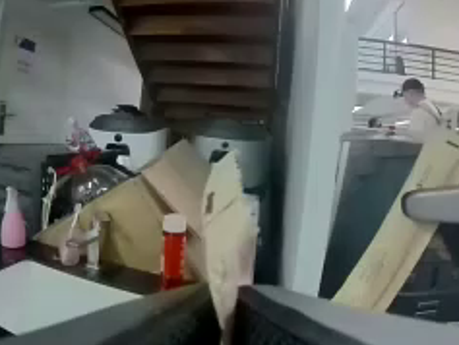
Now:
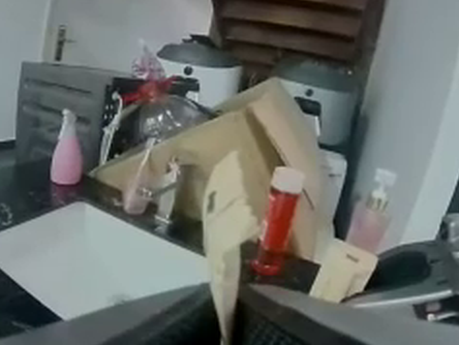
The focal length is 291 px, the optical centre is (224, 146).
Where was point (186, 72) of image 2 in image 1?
[117, 139]
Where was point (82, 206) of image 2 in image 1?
[28, 263]
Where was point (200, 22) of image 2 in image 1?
[133, 86]
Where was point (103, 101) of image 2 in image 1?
[40, 175]
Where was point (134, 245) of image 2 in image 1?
[72, 290]
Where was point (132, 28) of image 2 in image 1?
[70, 97]
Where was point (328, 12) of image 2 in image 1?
[243, 69]
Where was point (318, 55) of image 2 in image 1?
[239, 107]
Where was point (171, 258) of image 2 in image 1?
[100, 296]
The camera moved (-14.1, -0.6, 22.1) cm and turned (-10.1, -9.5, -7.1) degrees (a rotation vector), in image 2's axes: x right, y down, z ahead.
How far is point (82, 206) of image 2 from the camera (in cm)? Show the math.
Same point in image 1: (28, 263)
Lens distortion: too large to triangulate
Depth by eye ≈ 70.1 cm
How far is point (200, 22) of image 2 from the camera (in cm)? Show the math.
Same point in image 1: (133, 86)
Lens distortion: too large to triangulate
Depth by eye ≈ 398.0 cm
